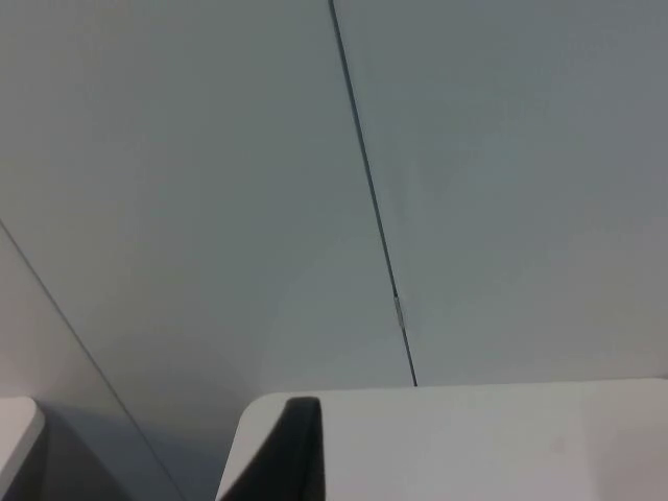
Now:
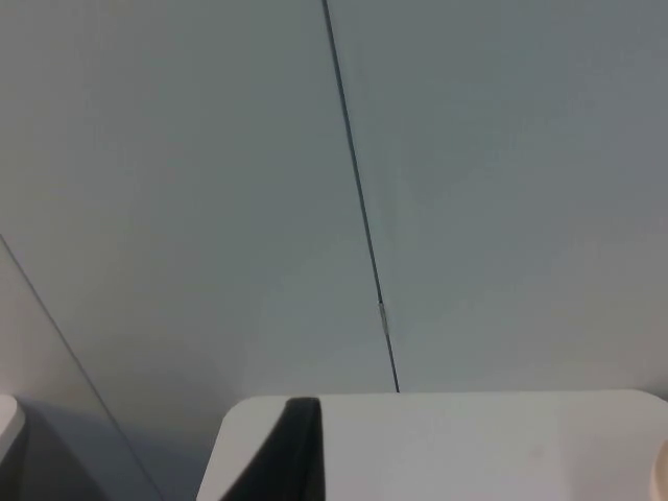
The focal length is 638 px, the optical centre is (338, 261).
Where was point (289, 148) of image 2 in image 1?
[298, 144]
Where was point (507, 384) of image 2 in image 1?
[527, 376]
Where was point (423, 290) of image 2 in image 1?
[438, 284]
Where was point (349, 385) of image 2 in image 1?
[365, 381]
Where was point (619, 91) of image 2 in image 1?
[636, 74]
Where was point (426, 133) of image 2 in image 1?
[437, 123]
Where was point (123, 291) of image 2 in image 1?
[137, 292]
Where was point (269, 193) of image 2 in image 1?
[279, 190]
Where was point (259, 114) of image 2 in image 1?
[266, 110]
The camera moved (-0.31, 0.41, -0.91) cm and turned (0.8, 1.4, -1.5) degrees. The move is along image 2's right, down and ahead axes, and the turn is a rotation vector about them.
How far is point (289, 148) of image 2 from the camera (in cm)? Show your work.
Same point in image 1: (298, 144)
Lens distortion: small
With the camera's turn undone = (298, 144) rotated by (-0.8, -1.4, 1.5) degrees = (285, 152)
Shift in x = 285 − 289 = -4 px, too small to triangulate
Depth ≈ 56.5 cm
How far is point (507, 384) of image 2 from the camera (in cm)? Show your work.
Same point in image 1: (527, 376)
Lens distortion: small
With the camera's turn undone = (527, 376) rotated by (-0.8, -1.4, 1.5) degrees = (507, 389)
Shift in y = 389 − 384 = 5 px, too small to triangulate
Depth ≈ 72.9 cm
